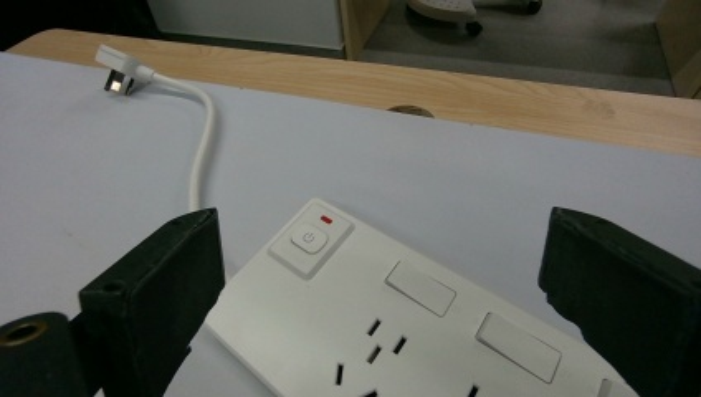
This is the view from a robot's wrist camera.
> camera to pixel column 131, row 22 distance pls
1271 mm
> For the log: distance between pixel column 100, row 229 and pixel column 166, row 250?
204 mm
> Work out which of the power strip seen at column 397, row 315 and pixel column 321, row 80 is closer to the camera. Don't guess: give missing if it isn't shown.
the power strip seen at column 397, row 315
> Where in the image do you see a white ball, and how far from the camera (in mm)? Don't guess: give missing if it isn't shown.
missing
